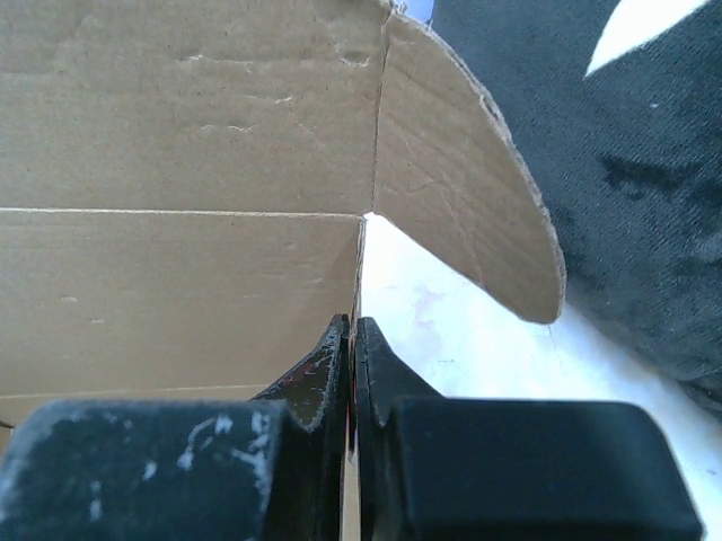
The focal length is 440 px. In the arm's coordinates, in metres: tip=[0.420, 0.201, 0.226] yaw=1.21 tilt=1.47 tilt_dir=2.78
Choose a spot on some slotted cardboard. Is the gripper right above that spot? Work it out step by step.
Slotted cardboard: pixel (199, 151)
Spot straight below the gripper: (349, 460)
Gap right in the picture ≈ -0.042 m
Gap up in the picture ≈ 0.028 m
Picture right, in the arm's axes = (cos(yaw), sin(yaw)) = (cos(1.21), sin(1.21)) = (0.353, 0.936)
Picture up, in the arm's axes = (-sin(yaw), cos(yaw)) = (-0.936, 0.353)
Move = gap right × picture right + gap up × picture up = -0.042 × (0.353, 0.936) + 0.028 × (-0.936, 0.353) = (-0.041, -0.029) m
Goal = tip + move = (0.420, 0.201) + (-0.041, -0.029) = (0.379, 0.172) m
Length of the move = √((-0.041)² + (-0.029)²) = 0.050 m
Lined up (within 0.02 m)? 0.050 ≥ 0.02, so no
